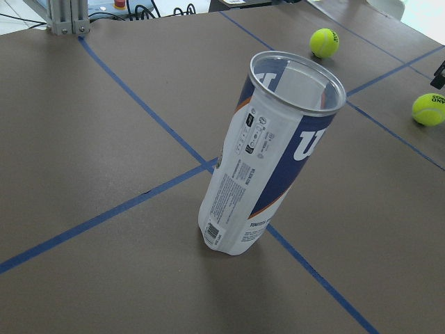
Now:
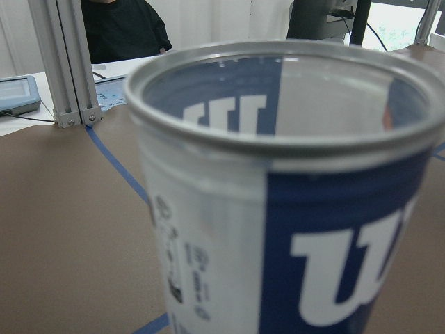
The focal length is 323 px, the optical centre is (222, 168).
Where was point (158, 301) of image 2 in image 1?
[167, 172]
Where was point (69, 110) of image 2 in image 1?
[63, 19]
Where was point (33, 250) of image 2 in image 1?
[71, 135]
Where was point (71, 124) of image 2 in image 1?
[64, 32]
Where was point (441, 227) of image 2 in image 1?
[335, 144]
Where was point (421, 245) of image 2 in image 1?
[322, 153]
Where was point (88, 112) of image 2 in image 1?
[79, 23]
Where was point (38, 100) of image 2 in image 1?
out of view
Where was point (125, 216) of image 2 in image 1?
[132, 117]
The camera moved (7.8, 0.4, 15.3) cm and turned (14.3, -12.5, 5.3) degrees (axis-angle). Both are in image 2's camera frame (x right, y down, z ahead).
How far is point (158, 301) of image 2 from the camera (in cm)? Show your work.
Match in image 1: (167, 172)
Lens distortion: small
With the camera's turn undone = (167, 172) rotated by (-14.3, 12.5, -5.3) degrees = (242, 256)
Disparity in x = 242 - 158 = 84 px
Pixels from centre = 242 - 222 = 20 px
Depth = (focal length * move right - pixels from centre * move ahead) / disparity = (323 * 7.8 - 20 * 15.3) / 84 = (2519.4 - 306) / 84 = 2213.4 / 84 = 26.4 cm
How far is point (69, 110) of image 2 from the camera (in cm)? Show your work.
Match in image 1: (63, 19)
Lens distortion: small
With the camera's turn undone = (63, 19) rotated by (-14.3, 12.5, -5.3) degrees = (143, 126)
Disparity in x = 143 - 69 = 74 px
Pixels from centre = 143 - 222 = -79 px
Depth = (focal length * move right - pixels from centre * move ahead) / disparity = (323 * 7.8 - (-79) * 15.3) / 74 = (2519.4 - (-1208.7)) / 74 = 3728.1 / 74 = 50.4 cm
